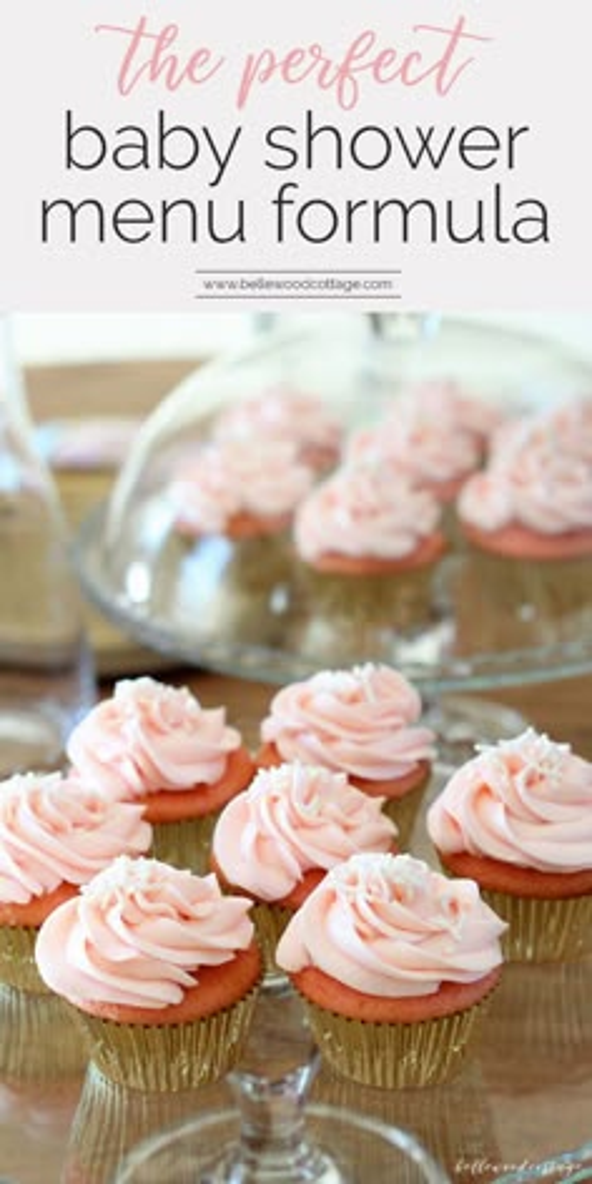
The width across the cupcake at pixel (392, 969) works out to three inches.
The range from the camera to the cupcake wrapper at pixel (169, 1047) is forty-three inches.
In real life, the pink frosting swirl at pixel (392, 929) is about three inches long.
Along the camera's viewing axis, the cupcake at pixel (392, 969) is forty-three inches out.
